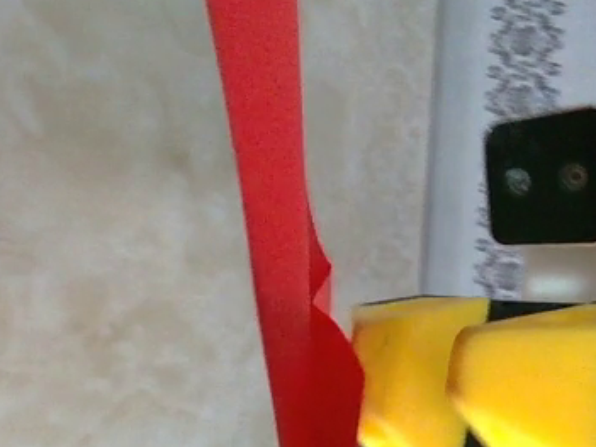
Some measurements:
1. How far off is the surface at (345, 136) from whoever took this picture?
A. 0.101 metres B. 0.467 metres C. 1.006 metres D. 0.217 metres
B.
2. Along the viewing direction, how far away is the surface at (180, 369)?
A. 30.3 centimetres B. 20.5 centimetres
A.
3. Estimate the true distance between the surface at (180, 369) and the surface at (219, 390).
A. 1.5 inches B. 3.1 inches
A.
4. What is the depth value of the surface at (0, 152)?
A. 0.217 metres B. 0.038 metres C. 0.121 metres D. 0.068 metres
A.
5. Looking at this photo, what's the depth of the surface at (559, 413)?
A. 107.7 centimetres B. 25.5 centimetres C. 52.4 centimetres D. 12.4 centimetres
D.
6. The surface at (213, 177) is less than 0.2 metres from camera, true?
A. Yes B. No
B.
